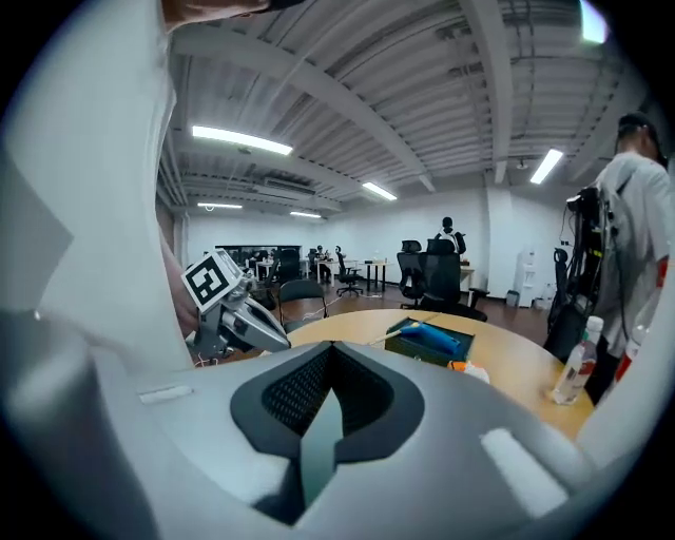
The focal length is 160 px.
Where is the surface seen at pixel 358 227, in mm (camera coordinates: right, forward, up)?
(730, 4889, 1214)

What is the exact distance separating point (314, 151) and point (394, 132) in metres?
1.374

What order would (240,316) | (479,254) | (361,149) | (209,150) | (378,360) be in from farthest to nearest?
(479,254)
(361,149)
(209,150)
(240,316)
(378,360)

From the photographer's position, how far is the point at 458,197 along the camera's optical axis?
2971 millimetres

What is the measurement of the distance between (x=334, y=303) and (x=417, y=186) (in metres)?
3.560

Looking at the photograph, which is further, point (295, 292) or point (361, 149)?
point (361, 149)

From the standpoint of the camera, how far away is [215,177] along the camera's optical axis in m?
2.951

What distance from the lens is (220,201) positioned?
392.4 cm

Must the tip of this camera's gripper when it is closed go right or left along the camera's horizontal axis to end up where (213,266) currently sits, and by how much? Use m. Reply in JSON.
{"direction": "left", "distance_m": 0.153}

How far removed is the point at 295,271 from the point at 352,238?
2.061 meters

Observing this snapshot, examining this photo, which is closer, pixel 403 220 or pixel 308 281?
pixel 308 281

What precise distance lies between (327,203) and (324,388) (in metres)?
5.262

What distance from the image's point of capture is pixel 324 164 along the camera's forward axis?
9.475 ft

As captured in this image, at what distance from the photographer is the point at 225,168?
268.3 cm

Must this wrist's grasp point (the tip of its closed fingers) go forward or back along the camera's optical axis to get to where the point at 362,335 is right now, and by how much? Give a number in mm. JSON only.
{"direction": "forward", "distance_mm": 492}

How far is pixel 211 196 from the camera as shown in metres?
3.777

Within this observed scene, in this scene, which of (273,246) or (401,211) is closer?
(401,211)

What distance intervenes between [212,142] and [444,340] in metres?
3.038

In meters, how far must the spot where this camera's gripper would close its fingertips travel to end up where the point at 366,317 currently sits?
0.707

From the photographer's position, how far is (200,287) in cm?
17.3

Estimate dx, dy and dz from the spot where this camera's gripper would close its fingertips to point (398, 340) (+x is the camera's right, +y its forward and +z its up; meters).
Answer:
(0.196, 0.325, -0.169)

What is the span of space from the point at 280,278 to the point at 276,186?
2.350m

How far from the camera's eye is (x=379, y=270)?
4453 millimetres

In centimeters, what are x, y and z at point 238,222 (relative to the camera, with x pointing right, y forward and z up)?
(-295.3, 439.0, 135.3)

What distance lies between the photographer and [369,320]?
741mm

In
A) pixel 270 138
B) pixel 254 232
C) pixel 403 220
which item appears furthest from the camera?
pixel 254 232

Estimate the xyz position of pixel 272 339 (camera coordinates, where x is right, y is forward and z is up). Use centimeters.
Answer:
(-8.7, 20.3, -10.3)
